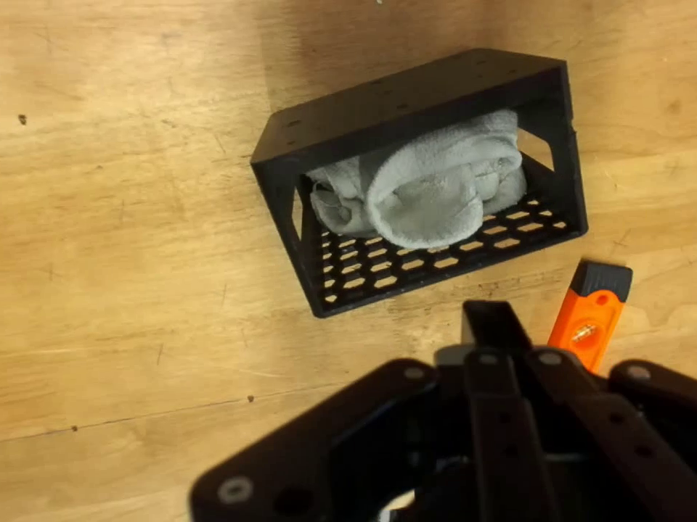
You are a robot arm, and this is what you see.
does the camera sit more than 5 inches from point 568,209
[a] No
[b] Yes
[b] Yes
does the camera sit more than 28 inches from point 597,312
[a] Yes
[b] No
[b] No
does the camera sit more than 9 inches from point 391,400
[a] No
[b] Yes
[a] No
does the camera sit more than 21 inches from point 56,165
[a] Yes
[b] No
[b] No
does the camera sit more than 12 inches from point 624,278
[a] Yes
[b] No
[a] Yes
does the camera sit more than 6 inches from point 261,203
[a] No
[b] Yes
[b] Yes
